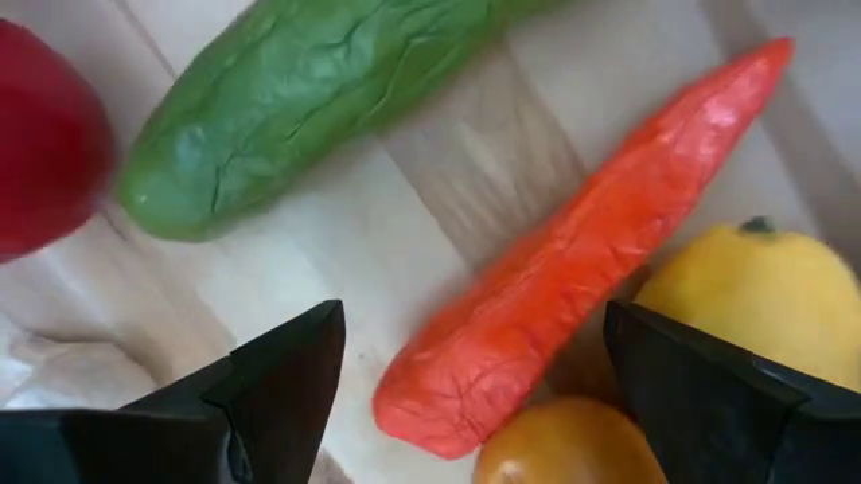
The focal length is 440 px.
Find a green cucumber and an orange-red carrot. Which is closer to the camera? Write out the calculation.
Green cucumber: pixel (318, 66), depth ≈ 8.9 cm
Orange-red carrot: pixel (462, 377), depth ≈ 11.8 cm
Compare the depths: 8.9 < 11.8
Answer: green cucumber
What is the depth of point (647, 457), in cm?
10.9
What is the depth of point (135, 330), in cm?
16.2
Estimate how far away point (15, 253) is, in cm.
11.6
